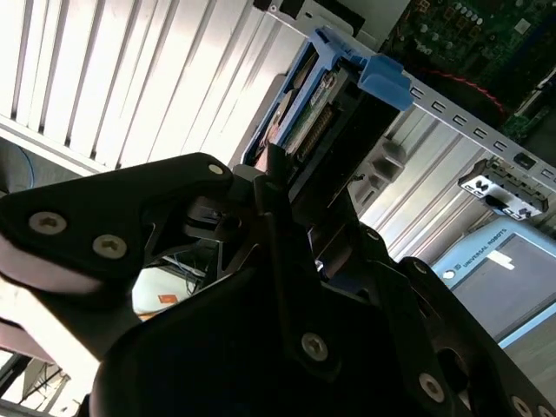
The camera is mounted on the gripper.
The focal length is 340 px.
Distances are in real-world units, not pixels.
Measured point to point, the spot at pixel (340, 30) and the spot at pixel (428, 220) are 14.3 inches apart.
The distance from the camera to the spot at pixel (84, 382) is 2.5 inches.
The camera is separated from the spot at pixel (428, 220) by 20.8 inches.
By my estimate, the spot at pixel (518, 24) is 14.7 inches from the camera.
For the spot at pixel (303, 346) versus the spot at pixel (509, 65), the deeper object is the spot at pixel (509, 65).
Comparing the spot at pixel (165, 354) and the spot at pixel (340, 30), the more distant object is the spot at pixel (340, 30).
